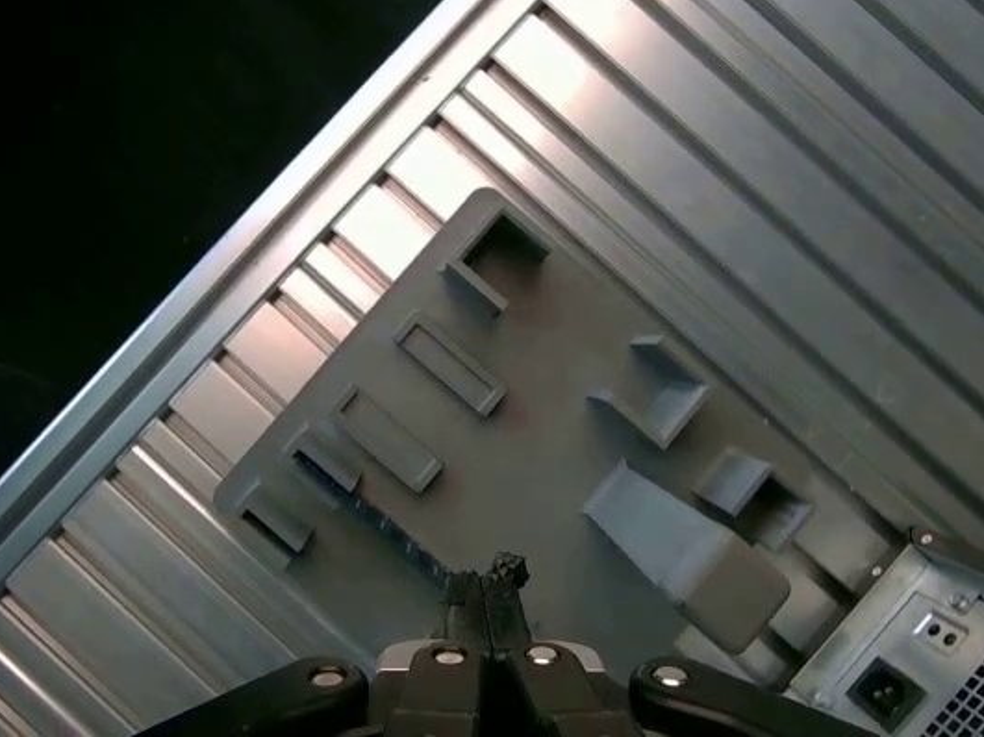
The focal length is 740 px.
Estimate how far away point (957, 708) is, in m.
0.296
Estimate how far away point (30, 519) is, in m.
0.361
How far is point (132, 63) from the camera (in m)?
1.188
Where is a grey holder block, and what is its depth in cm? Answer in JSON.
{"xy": [714, 574], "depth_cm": 21.9}
